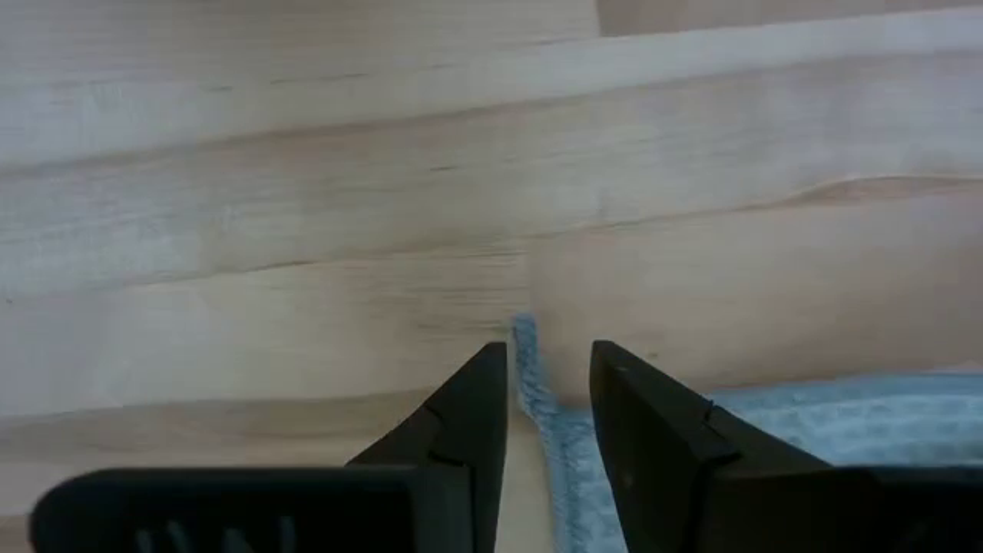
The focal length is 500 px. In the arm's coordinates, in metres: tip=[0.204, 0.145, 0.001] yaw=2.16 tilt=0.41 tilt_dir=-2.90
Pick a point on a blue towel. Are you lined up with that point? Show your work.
Blue towel: at (902, 420)
Going straight down, the gripper lands at: (529, 361)
Gap right in the image: about 0.099 m
Gap up in the image: about -0.017 m
Image right, in the arm's axes = (cos(yaw), sin(yaw)) = (cos(2.16), sin(2.16)) = (-0.556, 0.831)
Image up, in the arm's axes = (-sin(yaw), cos(yaw)) = (-0.831, -0.556)
Move = gap right * image right + gap up * image up = 0.099 * (-0.556, 0.831) + (-0.017) * (-0.831, -0.556) = (-0.041, 0.092) m
Target = tip + move = (0.204, 0.145) + (-0.041, 0.092) = (0.163, 0.237) m
Distance to move = sqrt((-0.041)^2 + 0.092^2) = 0.101 m
Lined up (within 0.02 m)? 0.101 >= 0.02, so no
